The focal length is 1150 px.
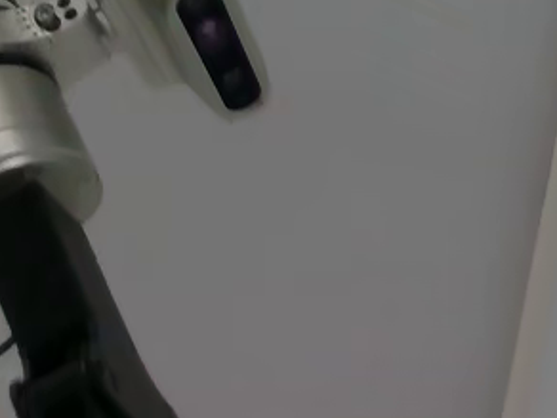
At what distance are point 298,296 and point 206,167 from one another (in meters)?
0.114

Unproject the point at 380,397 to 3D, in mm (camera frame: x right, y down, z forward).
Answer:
(74, 138, 838)

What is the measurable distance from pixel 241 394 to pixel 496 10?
12.77 inches

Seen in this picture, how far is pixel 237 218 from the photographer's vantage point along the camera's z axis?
2.570 feet

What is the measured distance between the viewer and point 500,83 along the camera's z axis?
822 millimetres

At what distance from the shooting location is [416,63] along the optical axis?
0.801 m

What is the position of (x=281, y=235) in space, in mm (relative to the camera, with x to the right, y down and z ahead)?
(2, 18, 795)

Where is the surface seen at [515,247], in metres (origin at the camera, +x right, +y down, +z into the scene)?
(0.177, 0.029, 0.849)

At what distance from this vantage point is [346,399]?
83.1 cm

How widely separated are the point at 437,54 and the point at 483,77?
1.58 inches

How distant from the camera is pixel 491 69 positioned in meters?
0.818

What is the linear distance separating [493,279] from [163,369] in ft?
0.822

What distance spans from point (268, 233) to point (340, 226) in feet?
0.173

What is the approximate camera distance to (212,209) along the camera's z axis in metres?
0.777

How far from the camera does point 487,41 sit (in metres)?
0.813

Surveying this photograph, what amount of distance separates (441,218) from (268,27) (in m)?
0.189

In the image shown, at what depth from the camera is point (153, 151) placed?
759 millimetres

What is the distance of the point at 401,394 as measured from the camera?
2.764 ft
